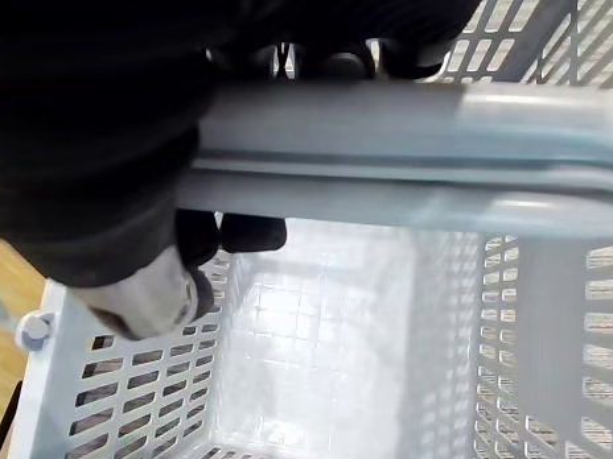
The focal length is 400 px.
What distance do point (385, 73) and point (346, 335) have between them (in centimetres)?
26.6

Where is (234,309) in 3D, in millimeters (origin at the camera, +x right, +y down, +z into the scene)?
(-61, 68, 334)

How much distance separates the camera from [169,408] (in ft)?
0.864

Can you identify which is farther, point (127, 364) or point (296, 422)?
point (296, 422)

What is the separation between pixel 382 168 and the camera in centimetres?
7.0

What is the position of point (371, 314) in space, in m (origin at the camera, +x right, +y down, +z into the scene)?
(0.051, 0.068, 0.329)

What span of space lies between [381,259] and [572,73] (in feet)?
0.569

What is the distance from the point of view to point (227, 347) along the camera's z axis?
13.03 inches

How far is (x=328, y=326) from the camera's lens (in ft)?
1.082

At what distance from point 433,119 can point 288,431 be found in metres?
0.313

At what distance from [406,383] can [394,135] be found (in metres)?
0.293

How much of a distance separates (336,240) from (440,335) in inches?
4.19

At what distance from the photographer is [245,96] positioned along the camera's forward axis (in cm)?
6.7

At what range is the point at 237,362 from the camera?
0.330 m

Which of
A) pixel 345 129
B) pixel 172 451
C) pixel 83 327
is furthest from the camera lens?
pixel 172 451

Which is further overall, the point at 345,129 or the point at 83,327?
the point at 83,327

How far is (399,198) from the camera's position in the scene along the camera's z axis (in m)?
0.075

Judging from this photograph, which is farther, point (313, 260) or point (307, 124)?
point (313, 260)

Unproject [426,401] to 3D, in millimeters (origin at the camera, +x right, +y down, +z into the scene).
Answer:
(88, 130, 316)

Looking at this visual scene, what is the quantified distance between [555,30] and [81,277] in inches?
10.28

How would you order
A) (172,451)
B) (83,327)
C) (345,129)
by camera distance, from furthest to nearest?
(172,451)
(83,327)
(345,129)

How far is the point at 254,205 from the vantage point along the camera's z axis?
0.079m

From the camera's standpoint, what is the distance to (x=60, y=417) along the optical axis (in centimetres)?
17.1
